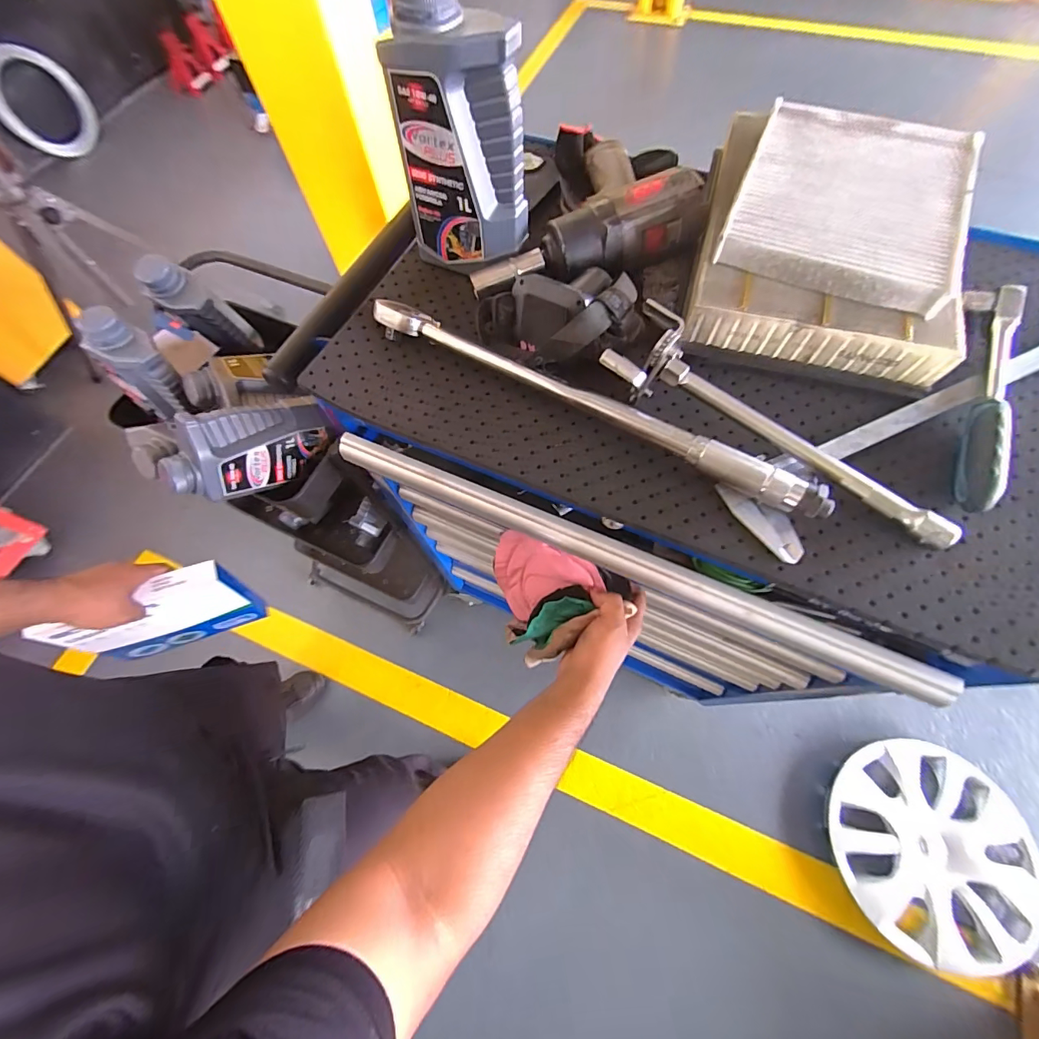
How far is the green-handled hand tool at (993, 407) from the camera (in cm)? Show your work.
Edge pixels: (997, 290), (982, 513)
Physical size across the view ~ 19.2 cm
Size in pixels = sqrt((997 - 982)**2 + (513 - 290)**2) = 224 px
Focal length ~ 450 px
Depth = focal length * physical size / size in pixels = 450 * 19.2 / 224 = 38.6 cm
